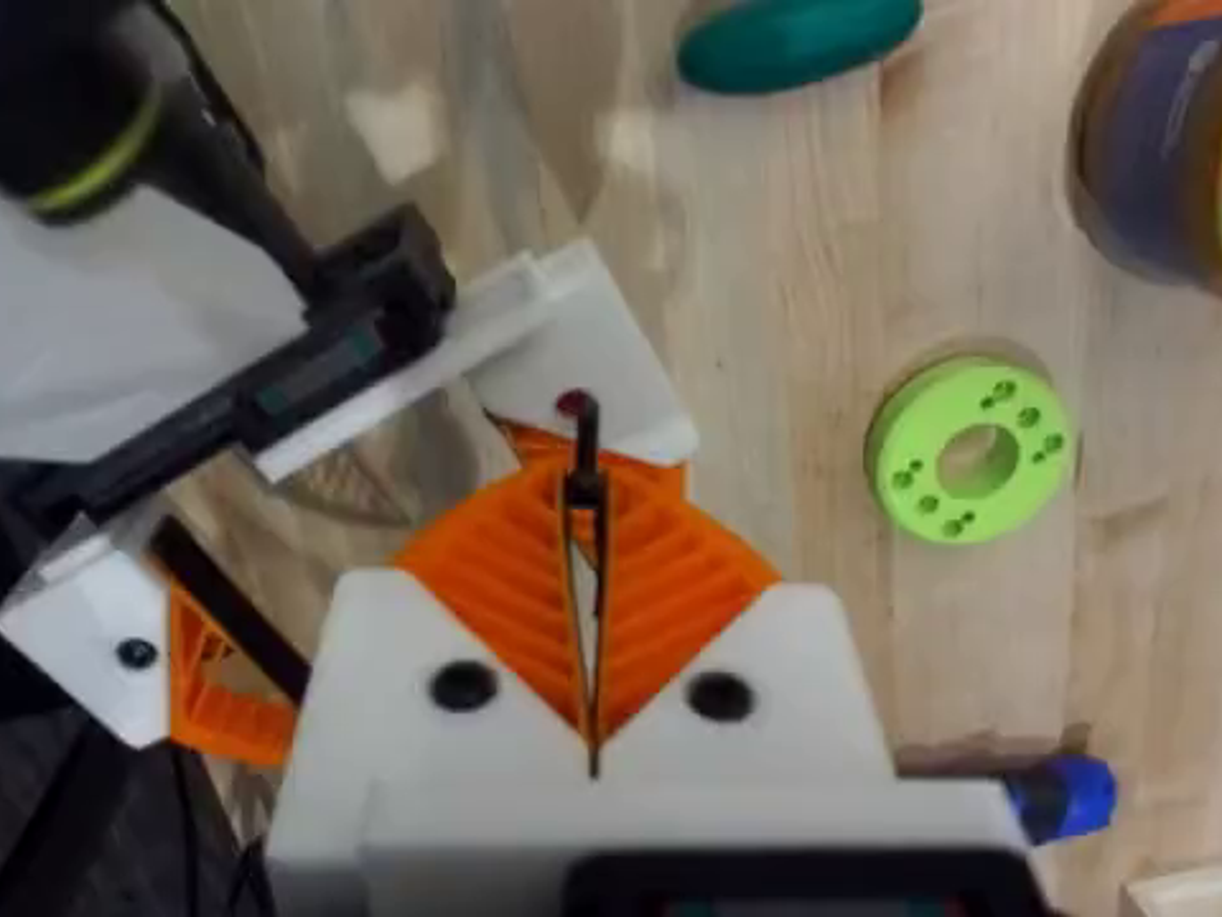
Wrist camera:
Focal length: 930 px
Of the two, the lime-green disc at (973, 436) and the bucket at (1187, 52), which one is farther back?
lime-green disc
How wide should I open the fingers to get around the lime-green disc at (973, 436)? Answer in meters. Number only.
0.088
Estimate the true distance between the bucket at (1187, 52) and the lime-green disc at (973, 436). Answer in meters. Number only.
0.174
